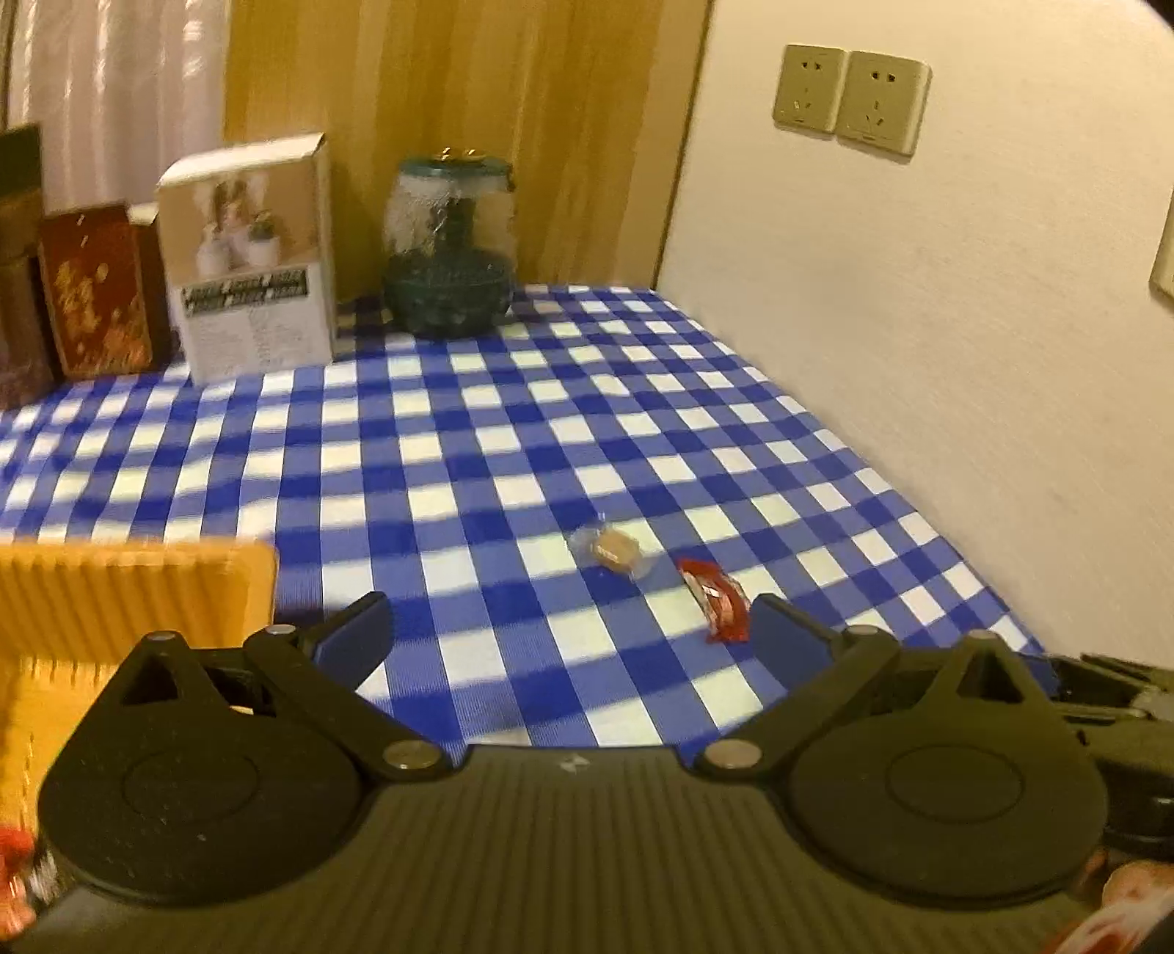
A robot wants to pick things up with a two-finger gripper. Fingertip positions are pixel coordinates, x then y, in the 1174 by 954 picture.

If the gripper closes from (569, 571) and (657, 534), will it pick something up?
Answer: Yes

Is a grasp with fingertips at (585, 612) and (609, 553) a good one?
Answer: No

